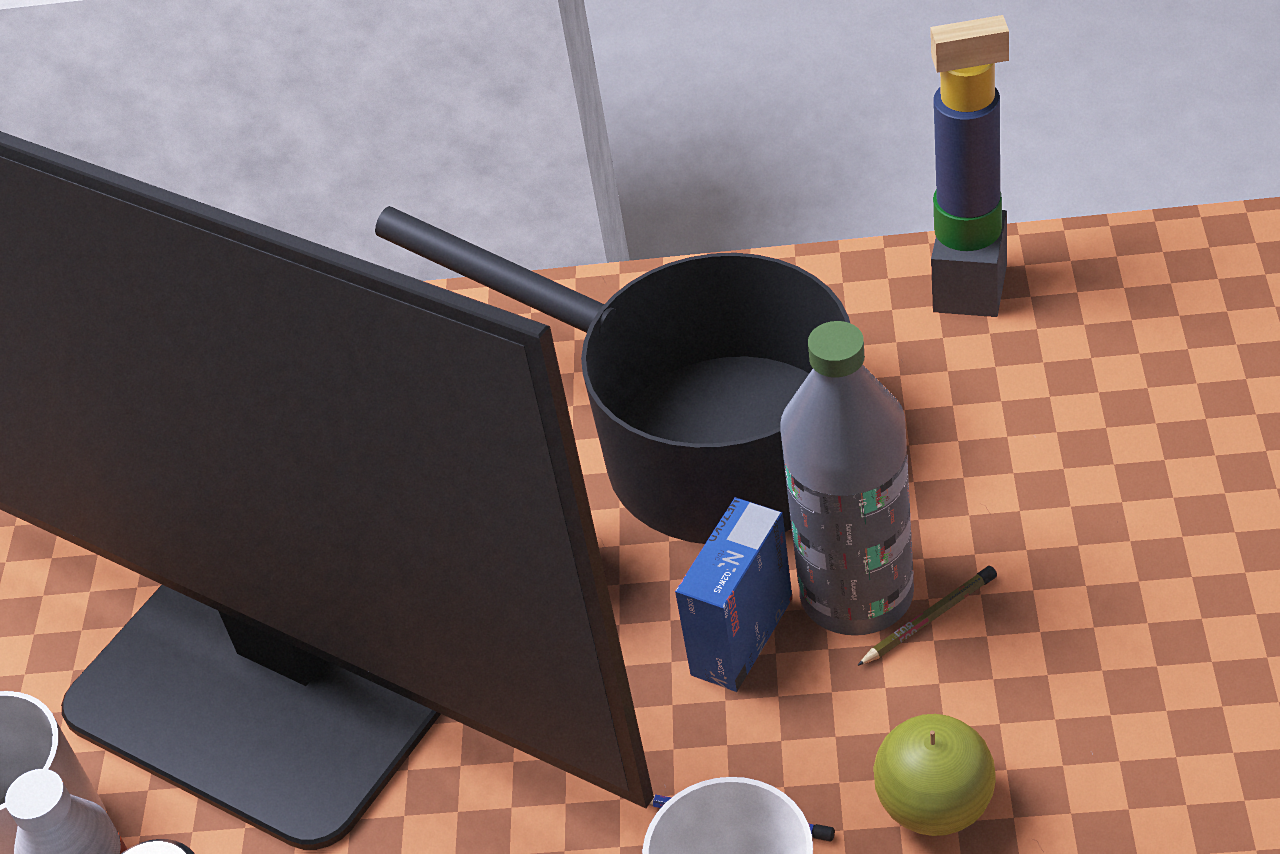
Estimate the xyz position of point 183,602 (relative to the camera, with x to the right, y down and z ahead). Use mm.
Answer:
(-290, 111, 1354)

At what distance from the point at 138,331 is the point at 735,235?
74.66 inches

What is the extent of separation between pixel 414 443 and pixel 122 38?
4.639 feet

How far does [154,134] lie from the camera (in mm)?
2361

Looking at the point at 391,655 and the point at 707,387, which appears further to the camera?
the point at 707,387

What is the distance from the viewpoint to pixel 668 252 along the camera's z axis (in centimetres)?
290.3

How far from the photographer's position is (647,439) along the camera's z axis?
4.212 ft

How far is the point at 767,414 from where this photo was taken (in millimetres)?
1408

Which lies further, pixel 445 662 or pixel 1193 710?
pixel 1193 710

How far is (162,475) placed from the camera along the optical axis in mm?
1169

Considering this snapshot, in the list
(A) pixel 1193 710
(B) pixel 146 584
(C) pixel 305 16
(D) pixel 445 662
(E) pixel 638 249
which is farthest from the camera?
(E) pixel 638 249

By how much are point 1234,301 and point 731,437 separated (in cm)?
35.2

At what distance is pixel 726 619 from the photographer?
1.214 metres

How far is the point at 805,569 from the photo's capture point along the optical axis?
1260 mm

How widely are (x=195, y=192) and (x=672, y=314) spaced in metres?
1.156

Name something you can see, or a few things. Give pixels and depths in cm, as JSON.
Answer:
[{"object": "block", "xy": [970, 43], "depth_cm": 131.1}, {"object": "cylinder", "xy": [967, 158], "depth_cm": 136.3}]

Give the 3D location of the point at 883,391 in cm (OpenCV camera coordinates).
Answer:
(13.5, -2.0, 117.8)

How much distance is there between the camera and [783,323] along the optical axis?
55.54 inches
